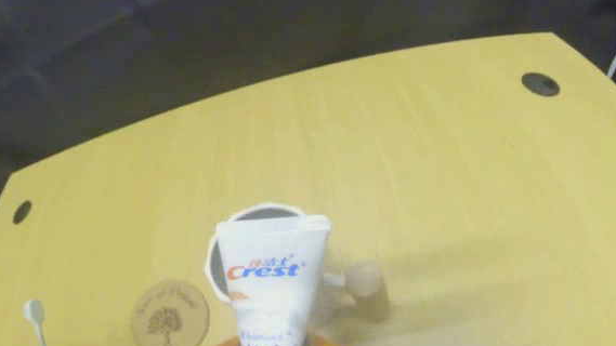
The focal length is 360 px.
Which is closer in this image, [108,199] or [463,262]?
[463,262]

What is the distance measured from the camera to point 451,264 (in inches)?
10.28

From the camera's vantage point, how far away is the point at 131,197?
402mm

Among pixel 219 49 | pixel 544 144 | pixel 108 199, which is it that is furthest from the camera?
pixel 219 49

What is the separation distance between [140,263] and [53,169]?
1.176 ft

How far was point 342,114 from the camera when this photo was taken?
0.418 m

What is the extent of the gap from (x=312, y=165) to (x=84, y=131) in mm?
498

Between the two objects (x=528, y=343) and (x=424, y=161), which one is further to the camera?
(x=424, y=161)

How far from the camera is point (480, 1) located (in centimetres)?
45.0

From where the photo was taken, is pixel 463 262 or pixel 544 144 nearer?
pixel 463 262

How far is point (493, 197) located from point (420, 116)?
0.142 m

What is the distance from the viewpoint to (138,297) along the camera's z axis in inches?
11.79

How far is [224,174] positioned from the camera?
1.288 ft

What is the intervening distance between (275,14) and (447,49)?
0.263 m

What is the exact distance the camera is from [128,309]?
0.291m

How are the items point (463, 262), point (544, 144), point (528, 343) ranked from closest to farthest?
point (528, 343) → point (463, 262) → point (544, 144)

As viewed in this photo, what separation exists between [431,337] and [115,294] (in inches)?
12.30

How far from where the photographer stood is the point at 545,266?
23.3cm

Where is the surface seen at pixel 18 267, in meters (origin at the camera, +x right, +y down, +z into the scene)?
(-0.424, 0.151, 0.360)

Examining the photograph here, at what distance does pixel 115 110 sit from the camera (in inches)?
21.76

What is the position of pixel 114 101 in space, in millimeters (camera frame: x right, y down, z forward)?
(-341, -153, 538)

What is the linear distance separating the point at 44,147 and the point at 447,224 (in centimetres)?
77.3

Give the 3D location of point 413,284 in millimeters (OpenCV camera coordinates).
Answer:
(87, 101, 258)
